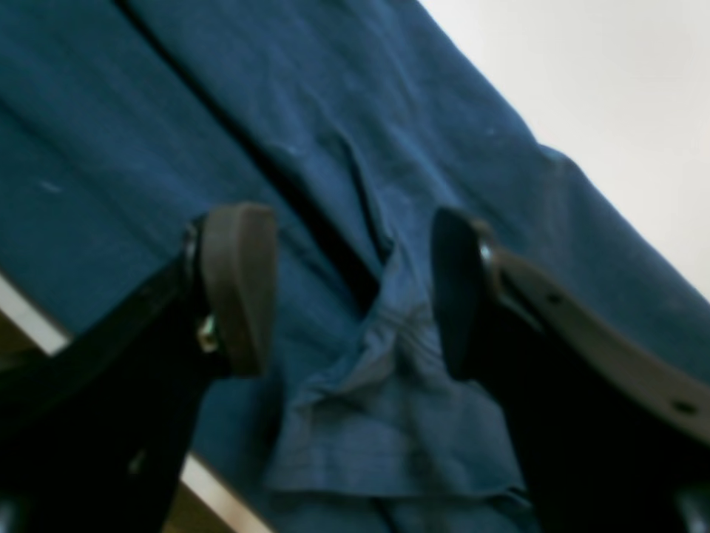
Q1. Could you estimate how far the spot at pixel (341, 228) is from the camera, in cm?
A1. 15.7 cm, roughly.

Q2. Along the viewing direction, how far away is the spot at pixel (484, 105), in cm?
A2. Roughly 17.3 cm from the viewpoint.

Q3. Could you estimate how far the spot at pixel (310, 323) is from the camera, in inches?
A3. Looks like 6.8 in.

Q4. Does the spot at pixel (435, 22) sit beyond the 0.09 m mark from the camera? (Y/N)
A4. Y

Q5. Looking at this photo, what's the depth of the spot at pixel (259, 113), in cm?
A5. About 16.4 cm.

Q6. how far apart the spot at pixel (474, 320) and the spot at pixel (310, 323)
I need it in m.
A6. Straight line: 0.096 m.

